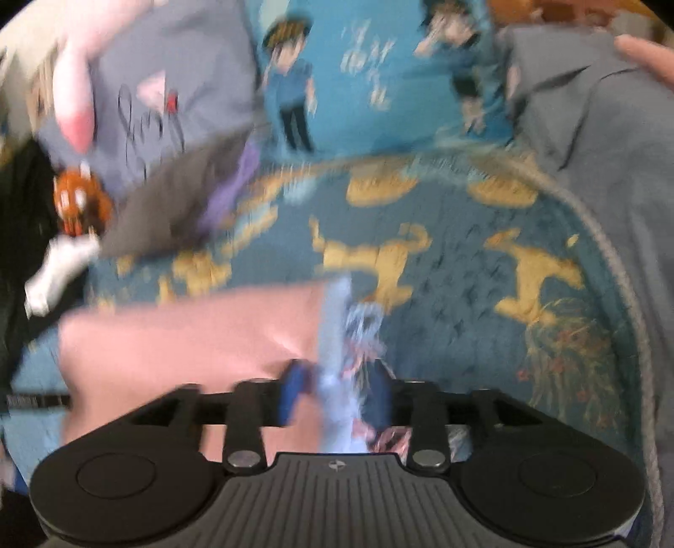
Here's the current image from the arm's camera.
Operator: How long would a straight line from the surface at (469,158) to the surface at (507,254) be, in centimetres? Just the number.
Robot: 18.3
Operator: How long would a straight line from the surface at (286,92) to the surface at (120,460) be, in centimetres? Just the number.
Robot: 49.0
Operator: How long would a straight line from the surface at (290,234) to the surface at (170,175) be, in centimetres? Just the number.
Robot: 20.8
Operator: i need the depth for the surface at (286,92)
In centimetres, please. Just the number.
Robot: 39.7
Operator: Is it the case that the surface at (290,234) lies farther from the camera than the surface at (368,280)?
Robot: Yes.
Operator: Which has the lower depth value, the surface at (507,254) or the surface at (469,158)?
Robot: surface at (507,254)
Operator: Of the surface at (120,460) and the surface at (170,175), is the latter farther from the camera?
Robot: Yes.
